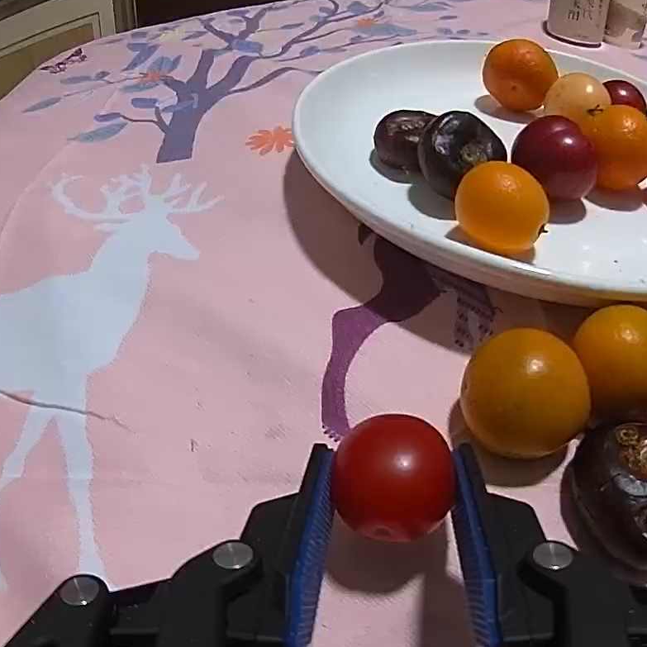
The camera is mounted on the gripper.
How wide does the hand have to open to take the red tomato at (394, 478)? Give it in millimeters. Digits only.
27
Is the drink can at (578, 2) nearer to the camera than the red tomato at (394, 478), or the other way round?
red tomato
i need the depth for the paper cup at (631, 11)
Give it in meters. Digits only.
0.44
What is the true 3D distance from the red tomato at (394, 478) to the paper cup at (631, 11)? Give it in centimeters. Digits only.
59
